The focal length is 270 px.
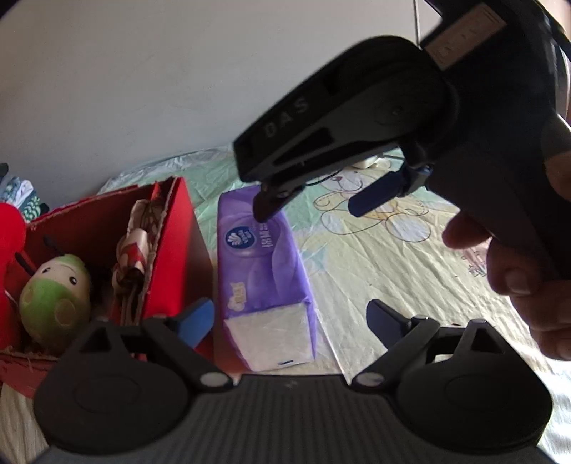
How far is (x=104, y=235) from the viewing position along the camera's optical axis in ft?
0.786

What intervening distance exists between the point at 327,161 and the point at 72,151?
0.721m

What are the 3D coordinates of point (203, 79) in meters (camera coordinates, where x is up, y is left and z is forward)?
(0.335, 0.192, 0.466)

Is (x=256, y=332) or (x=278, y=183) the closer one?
(x=278, y=183)

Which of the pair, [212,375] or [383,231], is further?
[383,231]

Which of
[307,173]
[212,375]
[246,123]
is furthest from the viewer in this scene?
[246,123]

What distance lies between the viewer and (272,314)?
0.157m

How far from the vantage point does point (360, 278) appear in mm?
285

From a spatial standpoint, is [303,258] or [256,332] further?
[303,258]

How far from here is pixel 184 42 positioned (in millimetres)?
402

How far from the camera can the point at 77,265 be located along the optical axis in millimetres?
198

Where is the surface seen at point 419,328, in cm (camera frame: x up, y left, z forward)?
(-3.4, -4.7, 8.7)

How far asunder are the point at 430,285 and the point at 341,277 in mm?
103

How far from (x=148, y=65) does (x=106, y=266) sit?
1.438 ft

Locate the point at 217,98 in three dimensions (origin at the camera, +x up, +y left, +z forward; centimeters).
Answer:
(30.0, 16.4, 50.0)

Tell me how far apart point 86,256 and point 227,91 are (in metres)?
0.429

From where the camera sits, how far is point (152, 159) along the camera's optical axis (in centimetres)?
55.7

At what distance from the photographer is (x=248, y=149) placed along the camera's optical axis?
10.6 centimetres

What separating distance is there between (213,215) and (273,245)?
0.725 ft

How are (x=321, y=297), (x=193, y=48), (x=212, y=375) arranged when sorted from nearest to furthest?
(x=212, y=375), (x=321, y=297), (x=193, y=48)

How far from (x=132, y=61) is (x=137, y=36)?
59 mm

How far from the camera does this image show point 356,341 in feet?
0.752

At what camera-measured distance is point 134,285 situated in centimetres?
14.7
